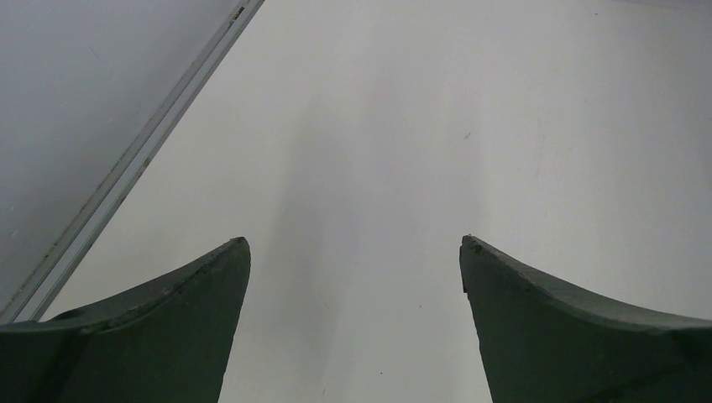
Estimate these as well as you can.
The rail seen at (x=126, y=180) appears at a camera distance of 0.297 metres.
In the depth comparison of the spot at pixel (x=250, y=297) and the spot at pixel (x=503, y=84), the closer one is the spot at pixel (x=250, y=297).
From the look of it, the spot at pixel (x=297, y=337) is 0.214 metres from the camera.
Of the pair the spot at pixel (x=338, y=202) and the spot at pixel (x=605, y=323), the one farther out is the spot at pixel (x=338, y=202).
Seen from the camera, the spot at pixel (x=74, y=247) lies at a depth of 0.265 metres.
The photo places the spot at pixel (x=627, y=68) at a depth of 0.341 metres.
